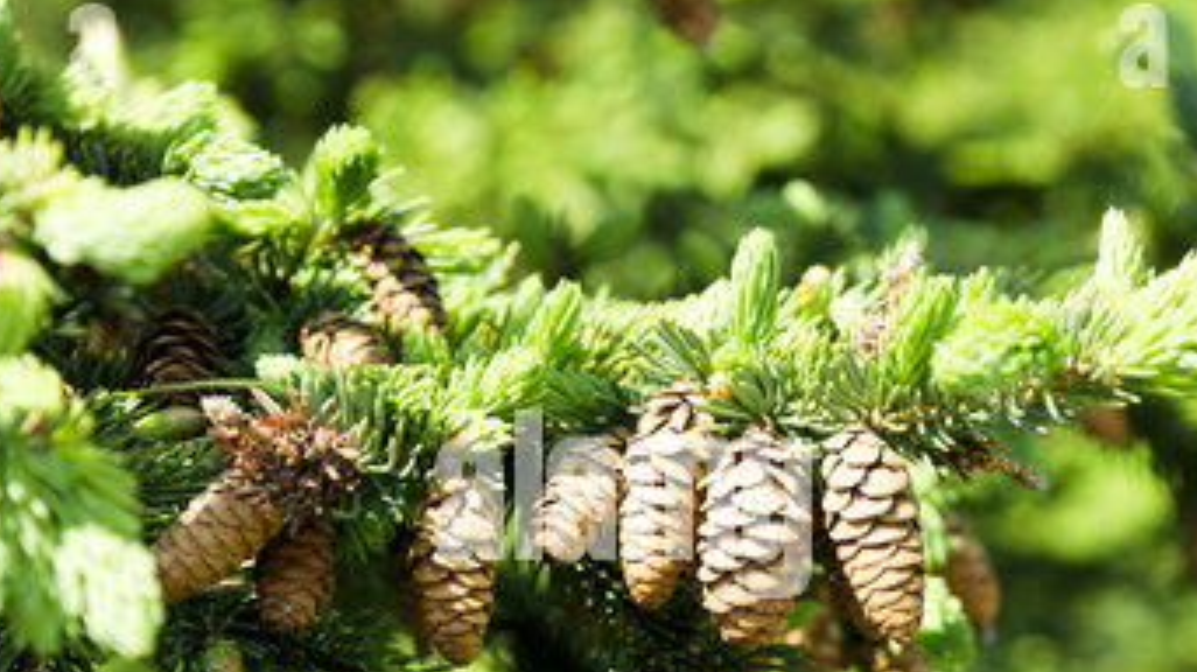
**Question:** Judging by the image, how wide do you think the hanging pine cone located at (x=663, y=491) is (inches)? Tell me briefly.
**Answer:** Around 0.6 inches, I'd say.

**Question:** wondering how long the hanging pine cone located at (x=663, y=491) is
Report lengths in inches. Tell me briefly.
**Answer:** About 1.8 inches, I think.

